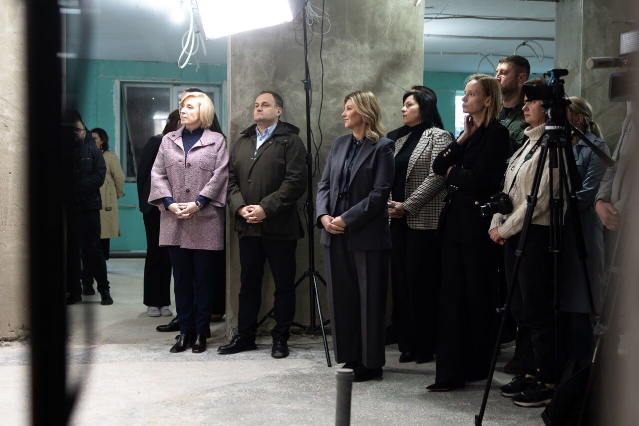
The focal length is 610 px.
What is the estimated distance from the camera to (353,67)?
3.73m

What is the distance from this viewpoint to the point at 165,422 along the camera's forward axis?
229 cm

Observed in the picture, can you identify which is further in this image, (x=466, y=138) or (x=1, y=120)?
(x=1, y=120)

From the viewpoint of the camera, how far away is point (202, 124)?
11.7ft

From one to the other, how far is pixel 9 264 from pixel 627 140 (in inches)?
126

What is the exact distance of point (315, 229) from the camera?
149 inches

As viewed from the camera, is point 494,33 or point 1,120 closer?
point 1,120

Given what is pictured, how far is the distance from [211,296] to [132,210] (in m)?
5.14

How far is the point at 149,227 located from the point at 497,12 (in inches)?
162

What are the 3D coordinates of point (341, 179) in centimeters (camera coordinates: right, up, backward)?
(10, 16, -289)

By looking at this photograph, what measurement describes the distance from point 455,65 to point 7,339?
7.03 meters

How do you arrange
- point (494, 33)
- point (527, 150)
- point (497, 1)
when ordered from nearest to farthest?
point (527, 150) → point (497, 1) → point (494, 33)

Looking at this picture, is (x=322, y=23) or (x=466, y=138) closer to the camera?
(x=466, y=138)

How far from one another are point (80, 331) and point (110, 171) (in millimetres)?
5422

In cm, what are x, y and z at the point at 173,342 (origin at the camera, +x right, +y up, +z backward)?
(-86, -76, -362)

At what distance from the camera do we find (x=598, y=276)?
8.60 ft

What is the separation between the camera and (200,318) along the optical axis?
3.41m

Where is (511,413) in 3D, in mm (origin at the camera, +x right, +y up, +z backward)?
(751, -783, -2396)

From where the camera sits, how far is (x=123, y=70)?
8.20 meters

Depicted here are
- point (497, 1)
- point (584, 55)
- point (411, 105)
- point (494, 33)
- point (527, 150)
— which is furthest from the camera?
point (494, 33)

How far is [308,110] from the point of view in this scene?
11.2 feet

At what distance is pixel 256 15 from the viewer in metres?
3.40

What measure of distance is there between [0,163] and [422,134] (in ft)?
7.59
